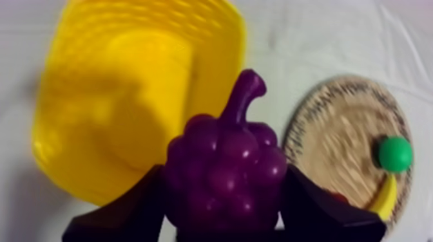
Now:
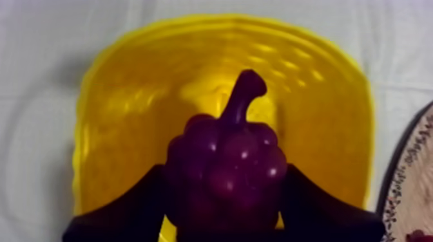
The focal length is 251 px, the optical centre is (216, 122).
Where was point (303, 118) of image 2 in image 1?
[209, 60]
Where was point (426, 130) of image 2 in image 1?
[328, 97]
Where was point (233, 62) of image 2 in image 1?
[163, 18]
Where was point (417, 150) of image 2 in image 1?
[317, 112]
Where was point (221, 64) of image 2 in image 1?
[157, 19]
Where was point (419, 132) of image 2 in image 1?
[320, 97]
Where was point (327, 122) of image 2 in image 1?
[221, 56]
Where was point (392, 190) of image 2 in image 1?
[291, 139]
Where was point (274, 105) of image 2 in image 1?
[191, 55]
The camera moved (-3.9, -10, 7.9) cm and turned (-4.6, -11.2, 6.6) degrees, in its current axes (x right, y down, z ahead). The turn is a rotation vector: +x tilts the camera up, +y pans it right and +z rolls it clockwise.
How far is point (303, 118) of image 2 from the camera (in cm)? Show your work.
Same point in image 1: (209, 60)
Lens distortion: too large to triangulate
Estimated depth: about 21.7 cm
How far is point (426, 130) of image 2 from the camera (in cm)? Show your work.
Same point in image 1: (328, 97)
Lens distortion: too large to triangulate
Estimated depth: about 23.8 cm
